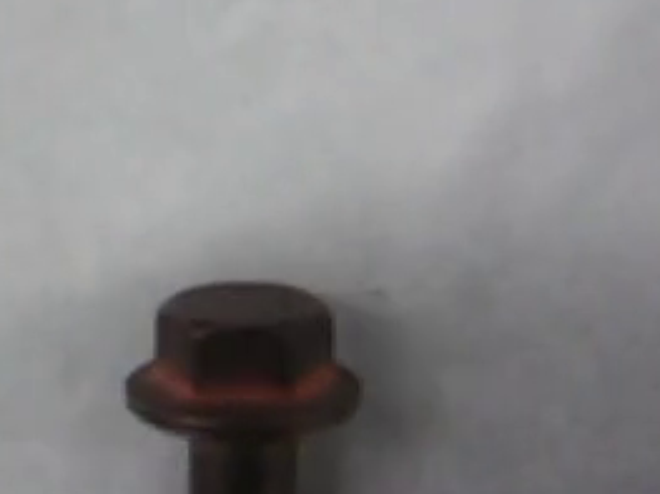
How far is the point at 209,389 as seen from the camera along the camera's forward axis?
3.86 inches

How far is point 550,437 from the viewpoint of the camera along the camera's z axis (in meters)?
0.12

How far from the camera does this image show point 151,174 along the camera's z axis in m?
0.12

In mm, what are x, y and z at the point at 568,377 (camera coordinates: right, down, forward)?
(23, 13, 119)

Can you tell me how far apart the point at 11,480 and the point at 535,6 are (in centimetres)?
6.8

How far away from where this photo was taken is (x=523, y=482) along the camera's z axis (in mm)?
121

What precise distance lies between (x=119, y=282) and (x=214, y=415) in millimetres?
26

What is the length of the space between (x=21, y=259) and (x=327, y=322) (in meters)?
0.03

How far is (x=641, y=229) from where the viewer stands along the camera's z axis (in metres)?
0.12

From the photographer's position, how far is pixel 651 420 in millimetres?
120

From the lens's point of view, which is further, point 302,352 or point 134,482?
point 134,482

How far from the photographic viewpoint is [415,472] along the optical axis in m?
0.12

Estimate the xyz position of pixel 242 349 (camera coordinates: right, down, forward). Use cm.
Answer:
(-0.7, 0.8, 9.7)

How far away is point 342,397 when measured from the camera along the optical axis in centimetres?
10.1

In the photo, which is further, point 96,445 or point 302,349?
point 96,445

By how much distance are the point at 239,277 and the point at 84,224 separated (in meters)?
0.02

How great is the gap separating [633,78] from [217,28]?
0.127 feet

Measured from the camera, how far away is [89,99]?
0.378ft

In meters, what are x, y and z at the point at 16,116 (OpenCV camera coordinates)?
(-0.030, -0.013, 0.115)

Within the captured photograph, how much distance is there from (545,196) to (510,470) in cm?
2.7

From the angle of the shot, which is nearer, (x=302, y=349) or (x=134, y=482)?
(x=302, y=349)
